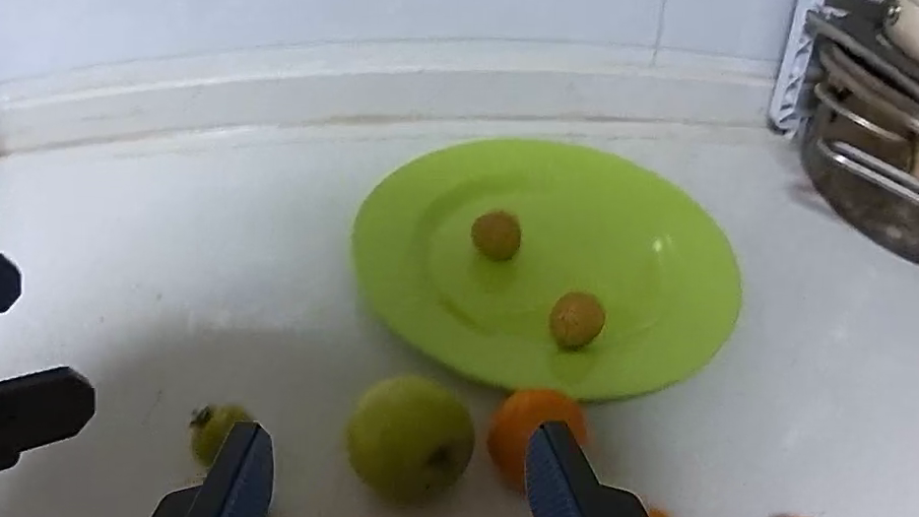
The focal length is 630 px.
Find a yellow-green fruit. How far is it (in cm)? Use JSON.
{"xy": [409, 436], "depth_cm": 21.8}
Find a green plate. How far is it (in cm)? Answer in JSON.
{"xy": [612, 230], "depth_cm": 37.1}
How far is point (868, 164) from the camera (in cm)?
32.7
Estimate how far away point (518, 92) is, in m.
0.478
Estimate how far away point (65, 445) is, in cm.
25.6
